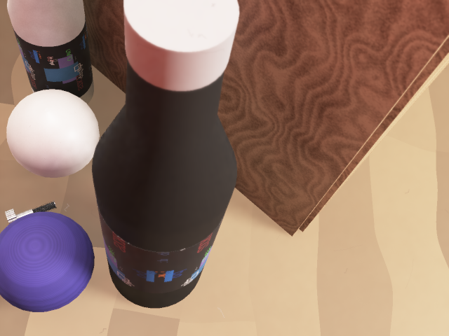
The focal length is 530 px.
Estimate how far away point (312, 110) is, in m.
0.257
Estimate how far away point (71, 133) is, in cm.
31.8
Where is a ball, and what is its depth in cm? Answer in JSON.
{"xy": [44, 262], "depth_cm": 27.7}
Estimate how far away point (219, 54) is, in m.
0.139
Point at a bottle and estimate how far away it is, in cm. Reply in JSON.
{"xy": [167, 150], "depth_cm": 17.5}
